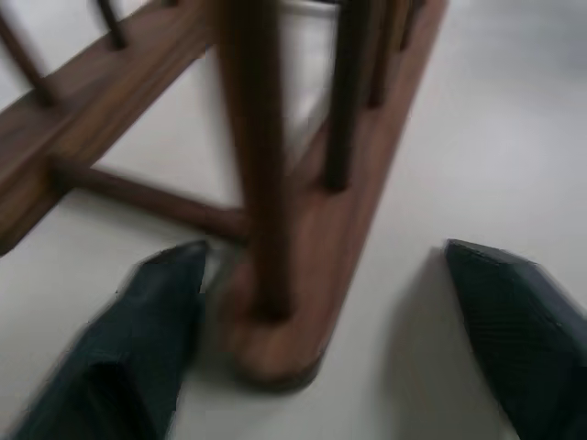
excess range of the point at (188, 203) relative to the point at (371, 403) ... 2.9 cm
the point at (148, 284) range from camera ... 7.1 cm
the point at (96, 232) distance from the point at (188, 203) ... 3.0 cm
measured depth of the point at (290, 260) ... 6.8 cm
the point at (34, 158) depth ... 11.1 cm
